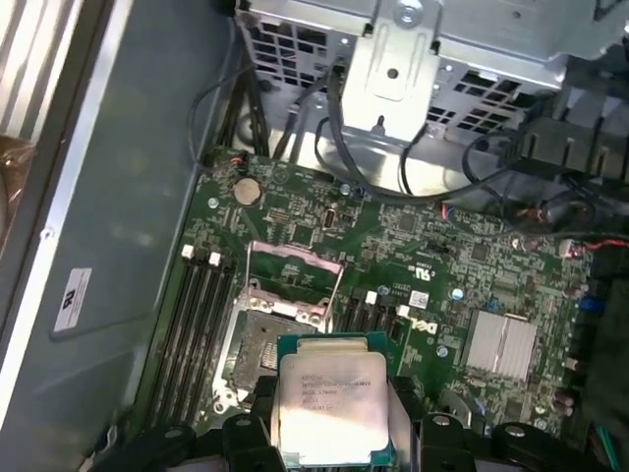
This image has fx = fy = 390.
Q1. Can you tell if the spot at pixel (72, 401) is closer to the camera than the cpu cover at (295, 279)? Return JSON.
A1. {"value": true}

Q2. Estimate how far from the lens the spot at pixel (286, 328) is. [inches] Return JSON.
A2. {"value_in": 11.3}

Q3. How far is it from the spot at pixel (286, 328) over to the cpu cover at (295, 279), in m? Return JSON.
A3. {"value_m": 0.037}

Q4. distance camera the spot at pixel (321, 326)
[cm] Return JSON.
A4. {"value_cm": 28.5}

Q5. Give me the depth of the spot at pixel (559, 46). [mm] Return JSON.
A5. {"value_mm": 210}

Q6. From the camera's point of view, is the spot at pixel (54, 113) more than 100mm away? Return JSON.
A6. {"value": true}

